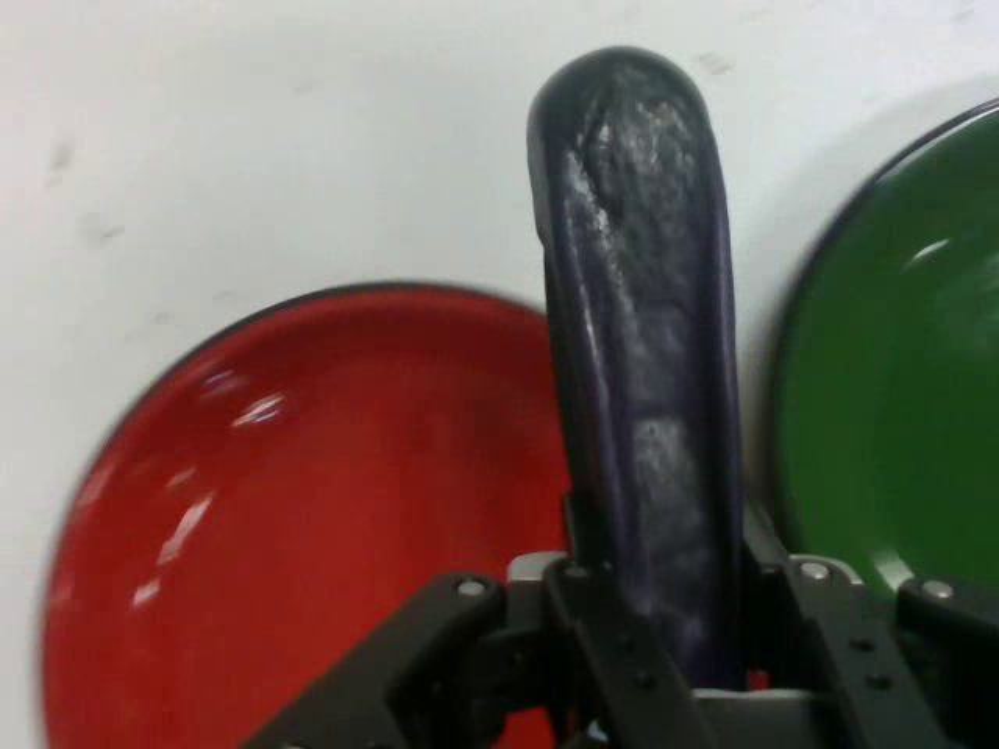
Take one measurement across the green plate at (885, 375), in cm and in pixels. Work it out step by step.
Physical size ≈ 13.0 cm
Edge pixels: (885, 169), (885, 589)
Size in the image = 589 - 169 = 420 px
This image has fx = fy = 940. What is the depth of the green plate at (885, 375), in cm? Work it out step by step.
Depth = focal length * physical size / size in the image = 940 * 13.0 / 420 = 29.1 cm
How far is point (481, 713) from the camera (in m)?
0.13
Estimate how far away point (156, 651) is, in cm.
33.2
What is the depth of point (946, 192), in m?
0.30
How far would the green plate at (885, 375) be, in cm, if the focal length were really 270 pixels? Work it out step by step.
Depth = focal length * physical size / size in the image = 270 * 13.0 / 420 = 8.4 cm
